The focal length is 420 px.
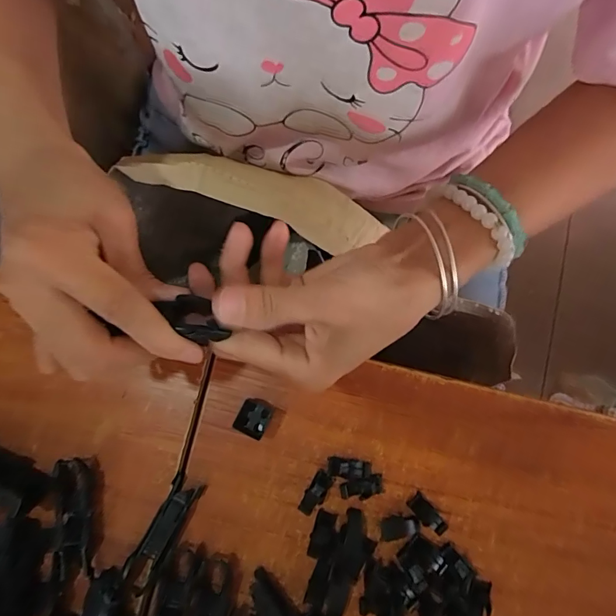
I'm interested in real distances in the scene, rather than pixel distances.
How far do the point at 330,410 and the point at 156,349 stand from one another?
0.133m

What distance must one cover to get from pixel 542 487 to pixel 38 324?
0.964 ft

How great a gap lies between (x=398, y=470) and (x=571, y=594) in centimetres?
12.4

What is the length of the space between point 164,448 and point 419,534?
169 millimetres

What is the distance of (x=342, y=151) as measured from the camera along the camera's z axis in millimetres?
297

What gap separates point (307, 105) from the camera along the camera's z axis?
0.831 feet

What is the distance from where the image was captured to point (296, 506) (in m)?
0.267

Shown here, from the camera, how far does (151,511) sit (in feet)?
0.886

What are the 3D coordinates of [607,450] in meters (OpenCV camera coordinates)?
(0.190, 0.091, 0.270)

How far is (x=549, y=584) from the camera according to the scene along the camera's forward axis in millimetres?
257

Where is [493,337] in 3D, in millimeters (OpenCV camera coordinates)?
(144, 23, 329)

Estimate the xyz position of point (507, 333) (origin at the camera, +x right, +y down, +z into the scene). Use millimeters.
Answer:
(149, 19, 317)

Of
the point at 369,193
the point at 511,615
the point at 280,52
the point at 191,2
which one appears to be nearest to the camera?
the point at 191,2

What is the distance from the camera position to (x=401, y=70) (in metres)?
0.194

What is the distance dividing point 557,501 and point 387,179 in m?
0.261

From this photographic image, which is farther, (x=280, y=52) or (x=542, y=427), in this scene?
(x=542, y=427)

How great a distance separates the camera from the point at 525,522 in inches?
10.42

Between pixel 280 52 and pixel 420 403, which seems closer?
pixel 280 52

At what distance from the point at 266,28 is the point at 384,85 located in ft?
0.203

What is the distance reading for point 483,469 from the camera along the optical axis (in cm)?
27.0

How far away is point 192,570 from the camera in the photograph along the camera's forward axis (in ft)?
0.855

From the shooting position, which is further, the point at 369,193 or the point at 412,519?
the point at 369,193

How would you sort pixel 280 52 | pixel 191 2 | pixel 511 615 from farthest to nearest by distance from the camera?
pixel 511 615 → pixel 280 52 → pixel 191 2
